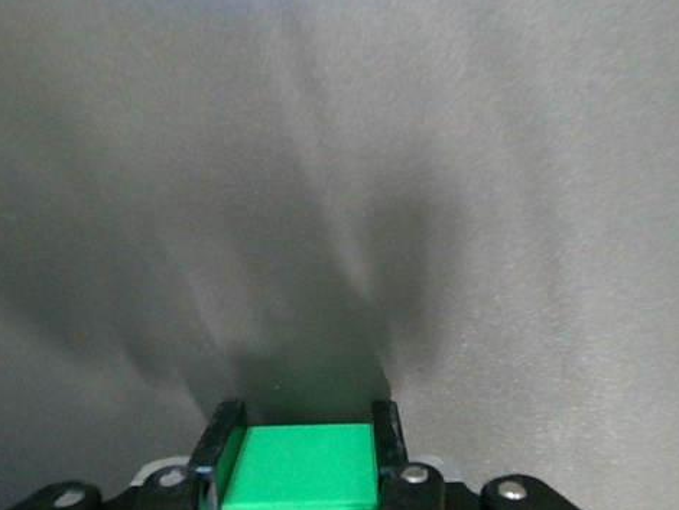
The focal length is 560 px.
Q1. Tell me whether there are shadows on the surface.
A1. Yes, there are.

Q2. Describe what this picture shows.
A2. A black gripper holds a bright green block at the bottom of the view, above a plain grey surface with soft shadows.

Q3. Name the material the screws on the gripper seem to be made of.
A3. Shiny metal

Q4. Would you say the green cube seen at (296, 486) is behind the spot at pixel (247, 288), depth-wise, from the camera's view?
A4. no

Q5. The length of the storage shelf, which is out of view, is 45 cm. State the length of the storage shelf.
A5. The storage shelf is 45 cm long.

